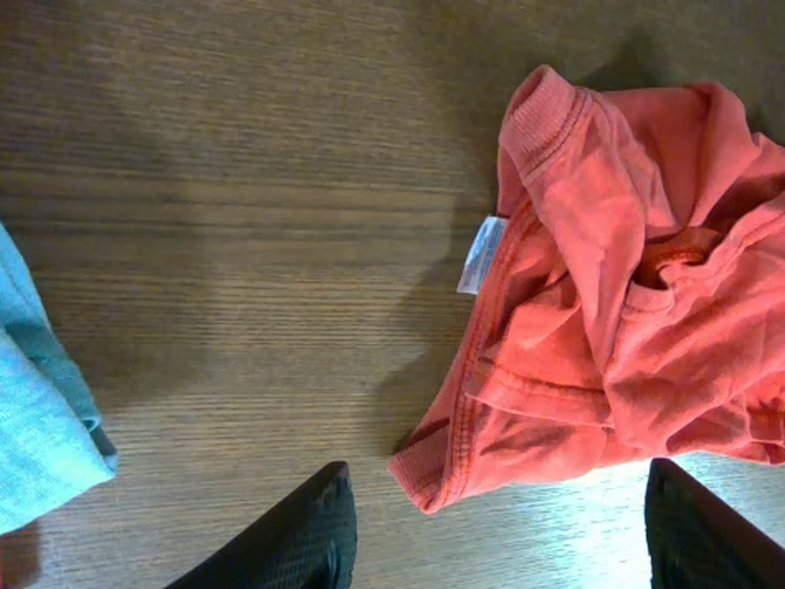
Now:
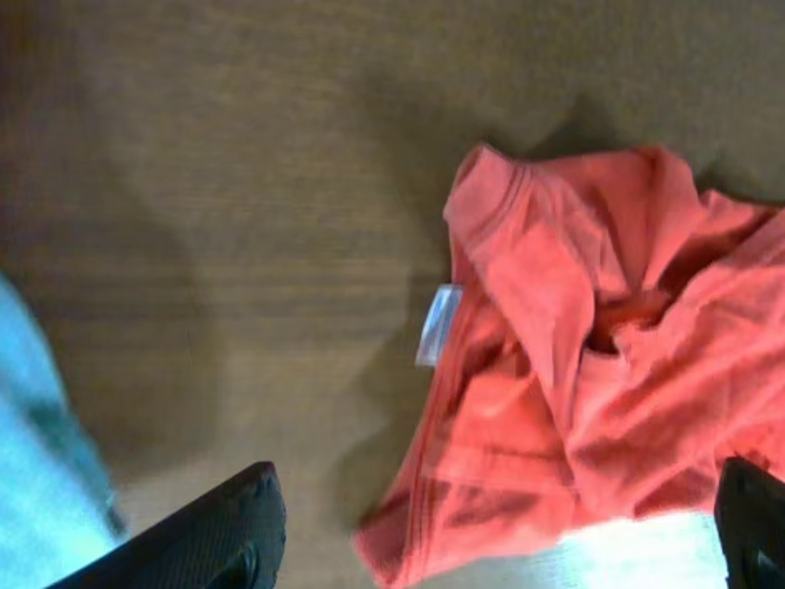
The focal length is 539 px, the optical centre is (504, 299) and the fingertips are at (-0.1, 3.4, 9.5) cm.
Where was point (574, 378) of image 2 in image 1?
[619, 311]
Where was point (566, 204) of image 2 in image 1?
[621, 134]
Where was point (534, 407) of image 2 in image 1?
[574, 340]
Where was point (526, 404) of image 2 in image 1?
[566, 336]
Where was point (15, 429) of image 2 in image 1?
out of view
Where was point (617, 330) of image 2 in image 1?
[664, 264]
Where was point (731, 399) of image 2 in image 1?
[766, 343]
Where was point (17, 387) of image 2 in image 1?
out of view
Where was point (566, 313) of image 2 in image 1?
[615, 244]
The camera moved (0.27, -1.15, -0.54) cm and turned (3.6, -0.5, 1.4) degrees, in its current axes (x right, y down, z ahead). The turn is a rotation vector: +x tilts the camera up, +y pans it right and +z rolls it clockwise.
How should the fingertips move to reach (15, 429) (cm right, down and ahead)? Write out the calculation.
Same point in image 1: out of view, so can't triangulate
Estimated depth ~ 14.3 cm
Right of the camera = (x - centre x) * depth / focal length = (15 - 504) * 14.3 / 539 = -13.0 cm
Down from the camera = (y - centre y) * depth / focal length = (429 - 299) * 14.3 / 539 = 3.4 cm
Offset = (right, down, depth) - fingertips = (-13.0, 3.4, 14.3) - (-0.1, 3.4, 9.5) = (-12.9, 0.0, 4.8) cm
Is that point where the fingertips would close? no
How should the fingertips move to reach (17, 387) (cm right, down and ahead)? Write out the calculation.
Same point in image 1: out of view, so can't triangulate
Estimated depth ~ 14.9 cm
Right of the camera ~ -13.7 cm
Down from the camera ~ 2.5 cm
Offset = (right, down, depth) - fingertips = (-13.7, 2.5, 14.9) - (-0.1, 3.4, 9.5) = (-13.6, -0.9, 5.4) cm
Is that point where the fingertips would close? no
